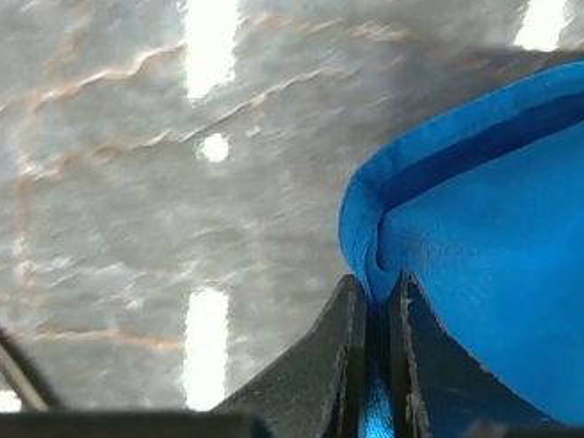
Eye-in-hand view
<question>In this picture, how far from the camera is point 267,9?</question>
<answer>~17.5 centimetres</answer>
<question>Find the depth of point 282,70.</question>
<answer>~18.4 centimetres</answer>
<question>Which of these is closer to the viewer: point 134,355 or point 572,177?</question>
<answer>point 572,177</answer>
